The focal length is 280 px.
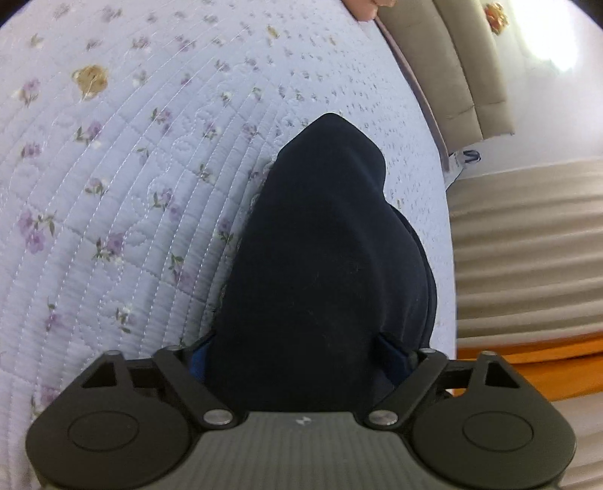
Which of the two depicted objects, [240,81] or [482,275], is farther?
[482,275]

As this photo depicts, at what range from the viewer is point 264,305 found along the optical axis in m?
0.132

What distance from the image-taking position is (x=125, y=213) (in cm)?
11.6

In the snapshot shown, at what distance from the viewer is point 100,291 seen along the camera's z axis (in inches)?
4.02

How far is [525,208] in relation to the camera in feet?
5.065

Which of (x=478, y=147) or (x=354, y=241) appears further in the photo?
(x=478, y=147)

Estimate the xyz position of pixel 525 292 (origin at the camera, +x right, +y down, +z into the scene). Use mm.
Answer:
(1390, 151, 1346)

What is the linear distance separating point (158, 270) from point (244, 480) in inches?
4.46

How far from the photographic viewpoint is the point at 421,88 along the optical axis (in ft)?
4.085

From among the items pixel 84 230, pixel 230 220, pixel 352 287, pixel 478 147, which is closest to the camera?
pixel 84 230

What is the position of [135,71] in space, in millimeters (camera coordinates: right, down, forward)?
(-98, -115, 114)

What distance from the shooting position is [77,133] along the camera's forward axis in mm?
92

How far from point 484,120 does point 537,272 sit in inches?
40.96

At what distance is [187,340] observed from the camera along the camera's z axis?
13.6cm

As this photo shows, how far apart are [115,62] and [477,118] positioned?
1972 mm

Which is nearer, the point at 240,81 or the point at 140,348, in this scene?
the point at 140,348

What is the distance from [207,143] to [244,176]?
36mm

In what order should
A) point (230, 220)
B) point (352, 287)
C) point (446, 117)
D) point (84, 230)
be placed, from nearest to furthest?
1. point (84, 230)
2. point (352, 287)
3. point (230, 220)
4. point (446, 117)

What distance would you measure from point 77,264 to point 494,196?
237.1 centimetres

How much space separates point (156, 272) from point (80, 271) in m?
0.041

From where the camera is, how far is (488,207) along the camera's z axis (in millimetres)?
1766

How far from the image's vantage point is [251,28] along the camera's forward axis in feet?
0.658

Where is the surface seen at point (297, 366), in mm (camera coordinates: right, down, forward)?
(-2, 46, 126)
